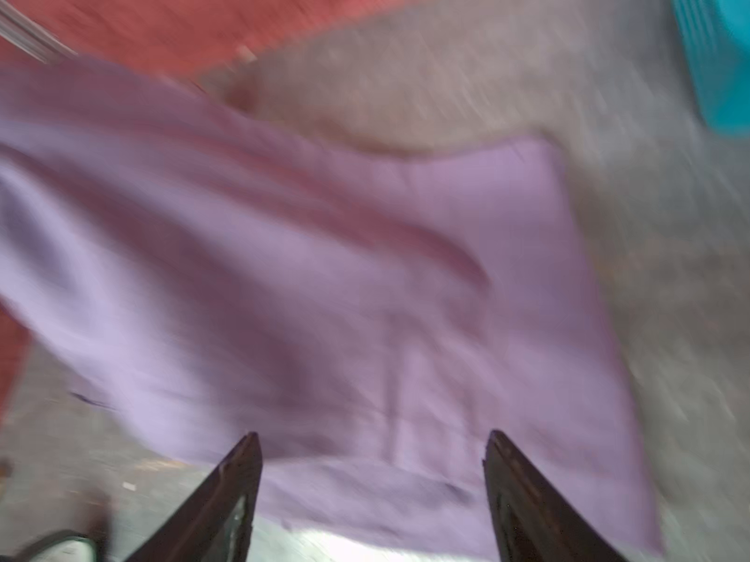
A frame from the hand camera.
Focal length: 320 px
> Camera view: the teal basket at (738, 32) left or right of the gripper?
right
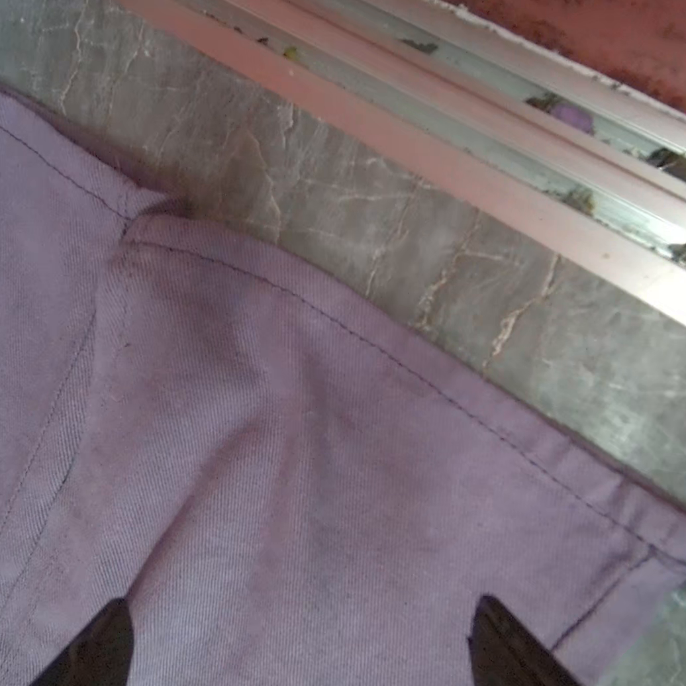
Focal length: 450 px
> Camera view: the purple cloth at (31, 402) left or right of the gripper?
left
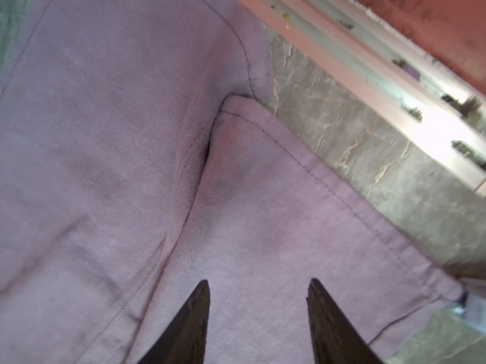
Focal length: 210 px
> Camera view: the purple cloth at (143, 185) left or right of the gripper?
left
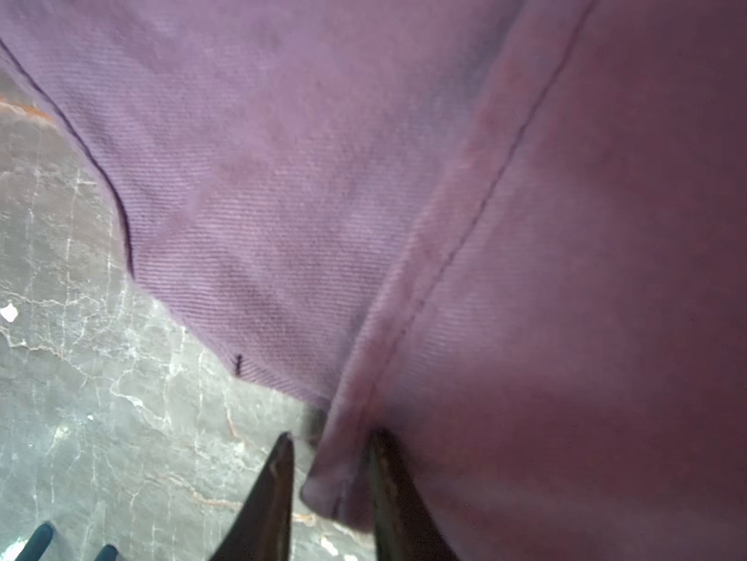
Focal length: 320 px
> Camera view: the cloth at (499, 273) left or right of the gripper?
right
